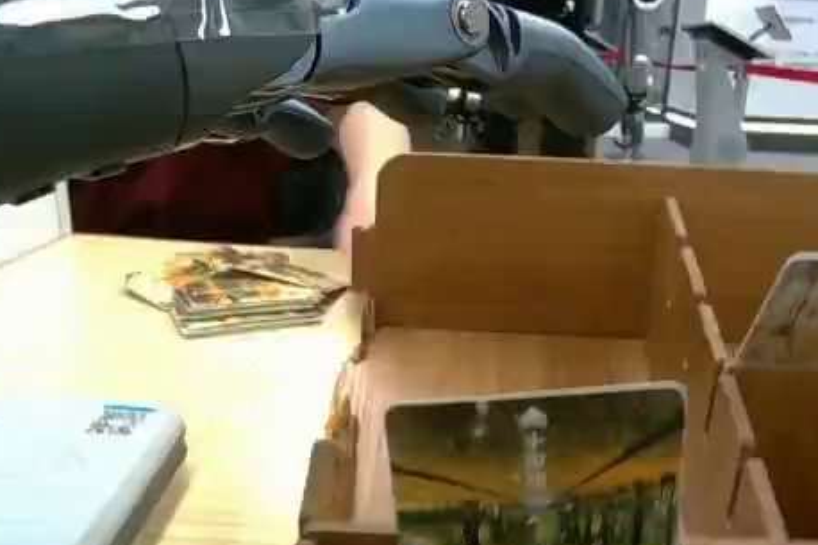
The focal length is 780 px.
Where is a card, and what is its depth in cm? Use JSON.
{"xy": [531, 474], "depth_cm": 14.4}
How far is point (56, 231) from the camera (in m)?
0.65
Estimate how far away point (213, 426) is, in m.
0.36
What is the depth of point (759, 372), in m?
0.20
